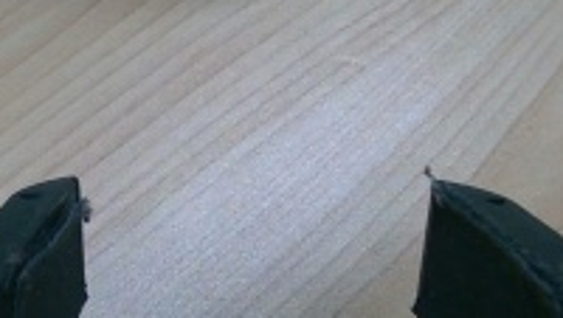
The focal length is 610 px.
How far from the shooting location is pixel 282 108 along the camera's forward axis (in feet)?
0.51

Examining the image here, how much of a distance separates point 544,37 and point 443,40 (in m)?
0.03

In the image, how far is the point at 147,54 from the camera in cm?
16.5

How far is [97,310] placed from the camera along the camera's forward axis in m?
0.12

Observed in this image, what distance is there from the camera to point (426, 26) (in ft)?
0.56

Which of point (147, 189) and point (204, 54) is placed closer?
point (147, 189)

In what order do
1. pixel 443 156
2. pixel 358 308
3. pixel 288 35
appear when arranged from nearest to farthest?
pixel 358 308
pixel 443 156
pixel 288 35

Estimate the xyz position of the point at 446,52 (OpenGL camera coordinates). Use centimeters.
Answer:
(4.2, 2.7, -16.7)

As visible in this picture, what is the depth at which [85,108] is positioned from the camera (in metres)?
0.15

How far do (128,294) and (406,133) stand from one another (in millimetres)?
75

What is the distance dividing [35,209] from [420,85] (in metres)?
0.11

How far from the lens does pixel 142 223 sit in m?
0.14

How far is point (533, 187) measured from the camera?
14.4 cm

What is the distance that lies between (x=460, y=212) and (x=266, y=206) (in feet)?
0.19

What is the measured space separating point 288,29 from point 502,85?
0.184ft

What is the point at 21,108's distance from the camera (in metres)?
0.15

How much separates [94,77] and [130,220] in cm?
4.7

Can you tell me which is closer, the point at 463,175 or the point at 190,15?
the point at 463,175

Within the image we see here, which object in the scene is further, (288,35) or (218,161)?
(288,35)

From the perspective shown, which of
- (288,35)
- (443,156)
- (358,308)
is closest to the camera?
(358,308)

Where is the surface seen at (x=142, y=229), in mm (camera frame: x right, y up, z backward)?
(-32, -16, -135)

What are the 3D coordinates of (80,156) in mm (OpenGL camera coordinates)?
(-50, 1, -146)

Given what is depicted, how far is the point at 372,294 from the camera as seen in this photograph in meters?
0.13
